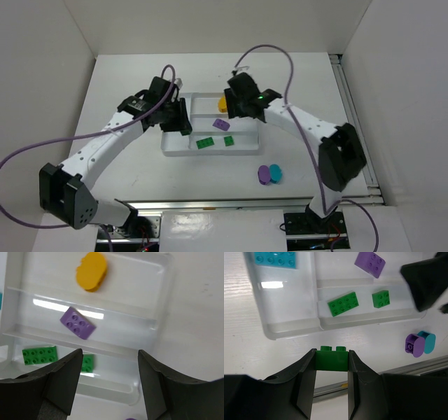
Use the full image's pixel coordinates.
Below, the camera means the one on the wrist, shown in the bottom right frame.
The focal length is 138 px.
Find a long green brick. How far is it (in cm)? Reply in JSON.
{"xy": [342, 303], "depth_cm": 29.1}
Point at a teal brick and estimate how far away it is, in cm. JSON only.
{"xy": [276, 258], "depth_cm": 22.3}
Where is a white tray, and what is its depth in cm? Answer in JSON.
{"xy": [290, 327], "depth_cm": 28.7}
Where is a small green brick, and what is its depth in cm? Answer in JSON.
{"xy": [380, 298], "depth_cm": 30.0}
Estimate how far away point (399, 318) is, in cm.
35.1
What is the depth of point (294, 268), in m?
0.24
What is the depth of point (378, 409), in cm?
4.3
